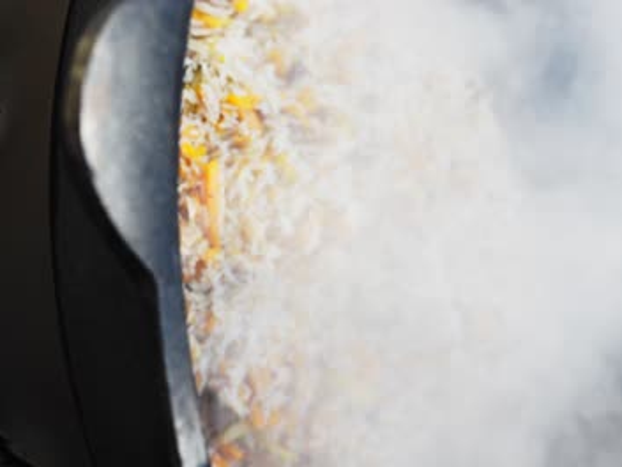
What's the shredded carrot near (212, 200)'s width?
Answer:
About 6 millimeters.
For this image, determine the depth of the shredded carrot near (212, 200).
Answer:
About 492 millimeters.
